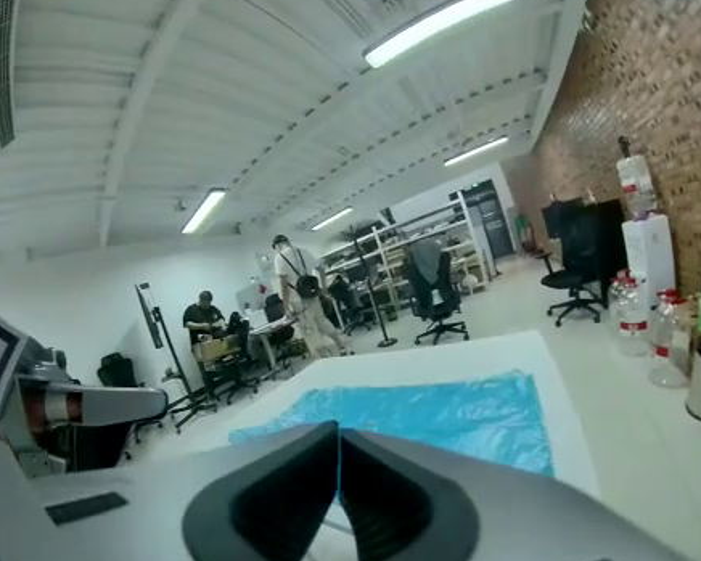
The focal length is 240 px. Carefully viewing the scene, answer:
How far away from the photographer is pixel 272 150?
2706mm

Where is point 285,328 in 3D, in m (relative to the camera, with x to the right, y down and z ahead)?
(-1.055, 0.776, 3.759)

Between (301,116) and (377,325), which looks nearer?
(301,116)

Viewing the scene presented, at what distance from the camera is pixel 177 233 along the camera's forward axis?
11.736 feet

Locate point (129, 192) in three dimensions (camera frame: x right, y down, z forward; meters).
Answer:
(-2.551, -1.114, 2.135)

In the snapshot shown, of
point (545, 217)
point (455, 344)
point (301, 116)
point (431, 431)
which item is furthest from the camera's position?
point (545, 217)

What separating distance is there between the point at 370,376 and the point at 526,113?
4918 millimetres

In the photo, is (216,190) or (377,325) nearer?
(216,190)

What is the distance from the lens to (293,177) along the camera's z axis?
369.6cm

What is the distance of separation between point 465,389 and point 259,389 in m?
3.02

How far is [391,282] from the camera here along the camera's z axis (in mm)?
5064

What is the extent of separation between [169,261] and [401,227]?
4.37 m

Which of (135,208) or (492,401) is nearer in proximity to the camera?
(492,401)

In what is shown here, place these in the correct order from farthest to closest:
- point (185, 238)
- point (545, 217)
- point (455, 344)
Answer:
point (185, 238) → point (545, 217) → point (455, 344)

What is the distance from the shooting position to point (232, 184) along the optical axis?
315.5 centimetres

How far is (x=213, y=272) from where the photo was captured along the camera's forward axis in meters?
3.90

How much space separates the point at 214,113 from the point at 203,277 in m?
2.76

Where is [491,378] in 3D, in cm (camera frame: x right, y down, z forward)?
(28.9, 19.3, 43.1)

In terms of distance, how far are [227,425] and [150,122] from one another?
245.5cm

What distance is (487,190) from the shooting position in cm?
465.3

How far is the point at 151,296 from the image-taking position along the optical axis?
9.364 feet

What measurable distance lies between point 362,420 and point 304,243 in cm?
522.7

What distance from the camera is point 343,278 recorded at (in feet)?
14.46
